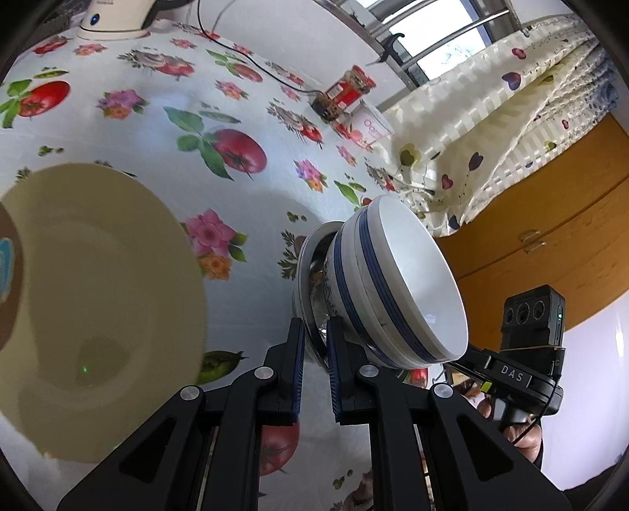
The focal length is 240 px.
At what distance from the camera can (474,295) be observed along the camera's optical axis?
2.865 ft

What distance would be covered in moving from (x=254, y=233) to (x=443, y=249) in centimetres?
104.7

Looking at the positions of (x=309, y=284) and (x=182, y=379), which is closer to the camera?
(x=182, y=379)

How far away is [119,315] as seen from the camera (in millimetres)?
89

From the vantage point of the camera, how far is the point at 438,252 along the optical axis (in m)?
0.178

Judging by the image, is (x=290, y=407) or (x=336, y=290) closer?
(x=290, y=407)

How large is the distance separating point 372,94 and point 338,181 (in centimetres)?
47.4

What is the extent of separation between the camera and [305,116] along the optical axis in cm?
38.8

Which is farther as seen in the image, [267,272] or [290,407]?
[267,272]

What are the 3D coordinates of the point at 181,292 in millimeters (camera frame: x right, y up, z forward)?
(-67, -15, 110)

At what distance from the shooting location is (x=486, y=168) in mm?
501

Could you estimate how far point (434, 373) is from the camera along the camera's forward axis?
0.324 metres

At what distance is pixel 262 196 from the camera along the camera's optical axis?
0.222 m

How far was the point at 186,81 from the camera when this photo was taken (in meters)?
0.208

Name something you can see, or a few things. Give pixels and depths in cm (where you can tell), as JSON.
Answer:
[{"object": "steel bowl", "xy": [311, 276], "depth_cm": 14.0}, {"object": "cream plate", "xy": [98, 306]}]

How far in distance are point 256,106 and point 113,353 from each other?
338 millimetres

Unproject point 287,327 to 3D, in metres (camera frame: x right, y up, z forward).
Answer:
(-0.019, -0.049, 0.182)

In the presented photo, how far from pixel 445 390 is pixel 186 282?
125 mm
